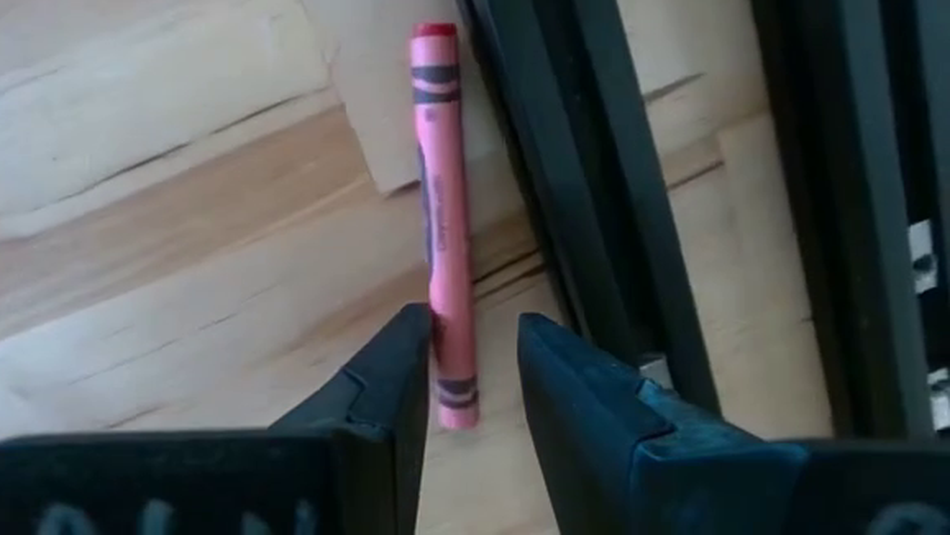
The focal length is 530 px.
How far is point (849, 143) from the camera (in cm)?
9.6
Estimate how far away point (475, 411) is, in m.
0.112
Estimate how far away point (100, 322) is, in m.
0.104
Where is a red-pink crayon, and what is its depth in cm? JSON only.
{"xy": [433, 43], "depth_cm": 9.4}
